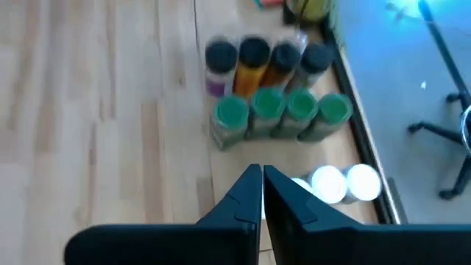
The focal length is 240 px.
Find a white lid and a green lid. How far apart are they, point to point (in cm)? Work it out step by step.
White lid: at (327, 180), depth ≈ 28.8 cm
Green lid: at (335, 109), depth ≈ 31.9 cm
Gap in the image plane ≈ 9.2 cm
Depth gap = 31.9 - 28.8 = 3.1 cm
Straight-line distance = sqrt(gap in the image plane^2 + depth gap^2) = sqrt(9.2^2 + 3.1^2) = 9.7 cm
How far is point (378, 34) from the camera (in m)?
1.649
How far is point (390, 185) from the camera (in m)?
0.767
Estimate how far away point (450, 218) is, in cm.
129.1
